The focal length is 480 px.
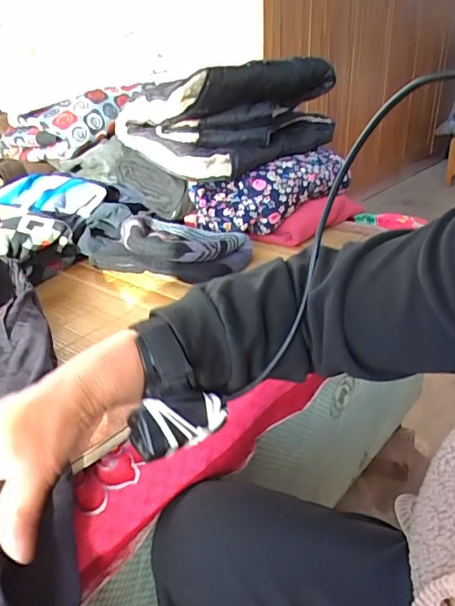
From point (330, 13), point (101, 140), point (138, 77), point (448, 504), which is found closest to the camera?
point (448, 504)

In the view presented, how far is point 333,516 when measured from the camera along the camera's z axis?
1.382 ft

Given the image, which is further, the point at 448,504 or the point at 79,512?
the point at 79,512

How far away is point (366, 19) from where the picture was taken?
2.431m

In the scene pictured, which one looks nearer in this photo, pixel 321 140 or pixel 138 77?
pixel 321 140

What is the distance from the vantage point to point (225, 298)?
1.179 ft

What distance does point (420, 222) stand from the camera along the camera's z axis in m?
0.934

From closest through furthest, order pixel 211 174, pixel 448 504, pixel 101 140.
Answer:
pixel 448 504
pixel 211 174
pixel 101 140

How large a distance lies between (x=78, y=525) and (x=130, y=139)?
2.228 ft

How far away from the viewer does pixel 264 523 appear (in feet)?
1.266

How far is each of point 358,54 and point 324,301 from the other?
2.591 m

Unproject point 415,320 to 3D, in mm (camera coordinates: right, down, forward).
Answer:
(118, 11, 300)

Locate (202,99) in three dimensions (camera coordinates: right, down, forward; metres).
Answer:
(-0.039, -0.313, 0.737)

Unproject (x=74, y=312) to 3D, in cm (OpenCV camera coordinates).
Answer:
(-20.6, 1.3, 64.7)

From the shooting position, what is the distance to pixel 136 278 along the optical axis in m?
0.726

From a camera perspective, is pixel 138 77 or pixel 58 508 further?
pixel 138 77

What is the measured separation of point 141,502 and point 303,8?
2.137m

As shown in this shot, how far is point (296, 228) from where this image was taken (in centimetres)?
83.5

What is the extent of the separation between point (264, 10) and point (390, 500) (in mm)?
1668

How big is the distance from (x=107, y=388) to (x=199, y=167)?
1.866 feet

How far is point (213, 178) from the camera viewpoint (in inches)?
30.57

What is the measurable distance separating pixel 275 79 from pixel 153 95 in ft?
0.688

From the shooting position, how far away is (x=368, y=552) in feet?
1.284
